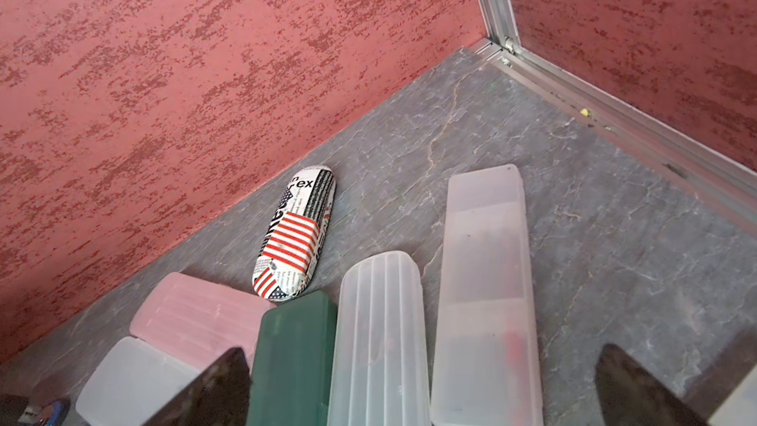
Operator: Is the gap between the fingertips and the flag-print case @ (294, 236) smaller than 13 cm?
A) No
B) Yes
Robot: A)
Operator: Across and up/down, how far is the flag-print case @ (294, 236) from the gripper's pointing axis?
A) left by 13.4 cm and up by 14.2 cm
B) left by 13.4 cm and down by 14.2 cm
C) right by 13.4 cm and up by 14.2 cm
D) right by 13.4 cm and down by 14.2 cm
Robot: B)
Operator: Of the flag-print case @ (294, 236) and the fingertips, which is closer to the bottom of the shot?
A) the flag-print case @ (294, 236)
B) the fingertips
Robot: B)
